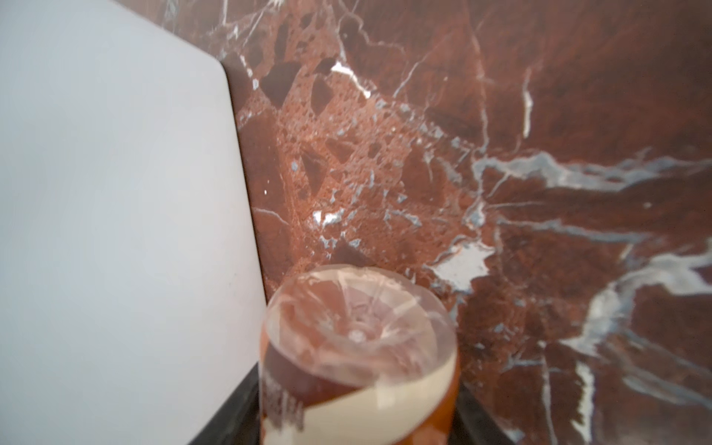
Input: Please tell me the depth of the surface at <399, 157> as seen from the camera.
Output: 4.1 in
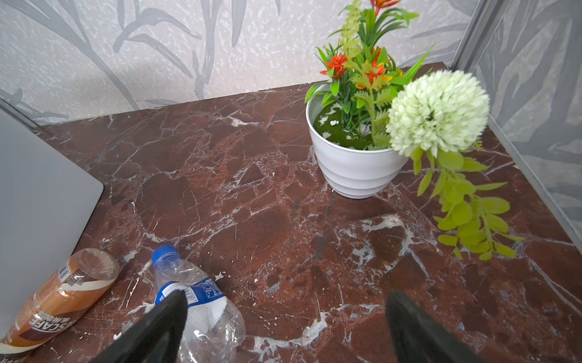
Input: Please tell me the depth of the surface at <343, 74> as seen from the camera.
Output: 7.8 in
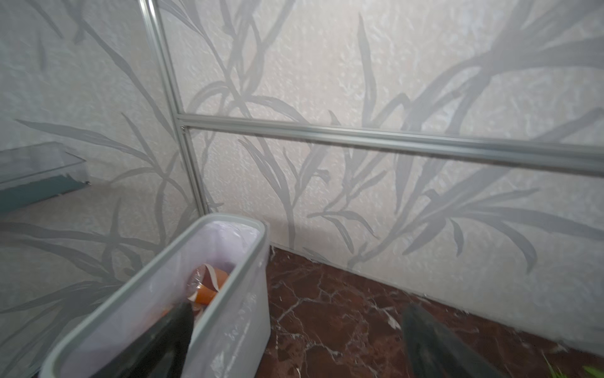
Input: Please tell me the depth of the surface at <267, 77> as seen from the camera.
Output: 20.9 in
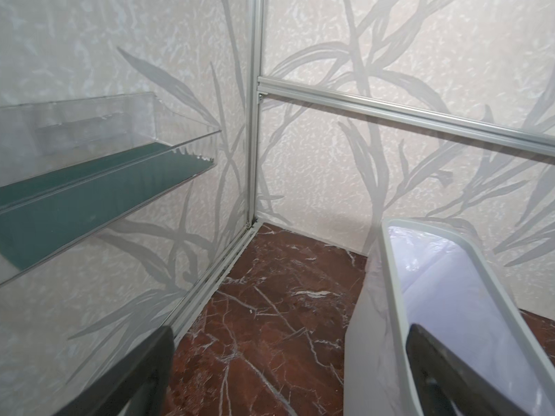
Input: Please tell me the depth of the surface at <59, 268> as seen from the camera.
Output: 12.3 in
